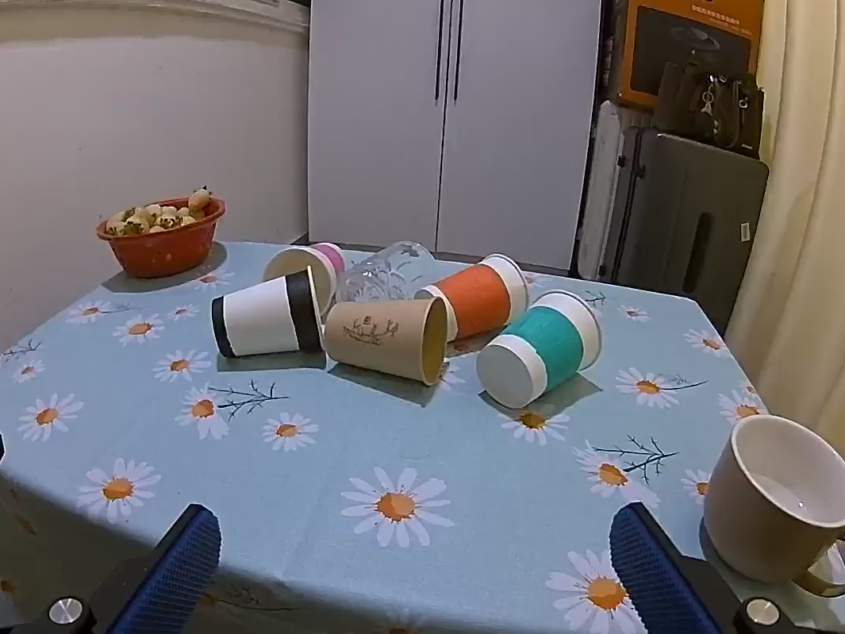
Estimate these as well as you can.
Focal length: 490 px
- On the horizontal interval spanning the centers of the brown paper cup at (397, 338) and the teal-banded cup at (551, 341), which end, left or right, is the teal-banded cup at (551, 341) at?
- Right.
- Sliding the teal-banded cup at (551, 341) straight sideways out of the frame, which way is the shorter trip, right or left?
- Right.
